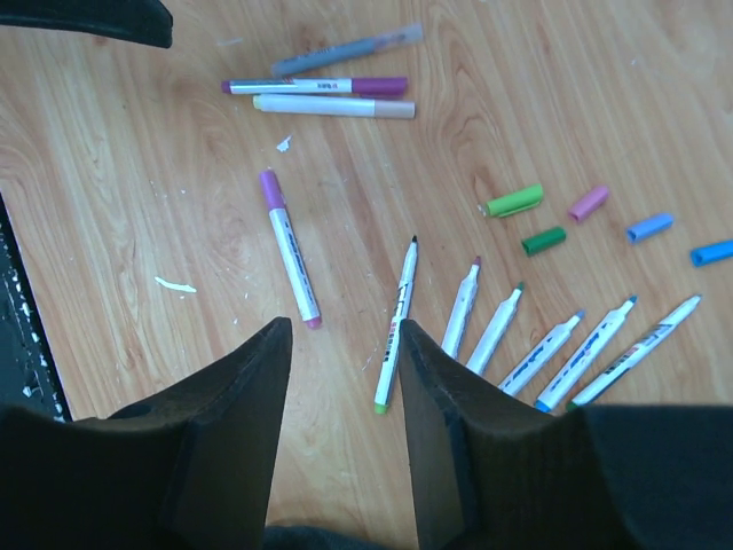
Relative to the camera, point 312,104 sits at a depth of 337 mm.
The depth of point 367,265 is 340 mm.
Taking depth into account, point 54,78 and point 312,104 are 211 mm apart.
The distance from point 346,376 to point 367,265 is 86 mm.
The camera is separated from point 450,68 by 343 mm.
Measured in 3D, the distance from point 316,202 to point 422,191 is 81 mm.
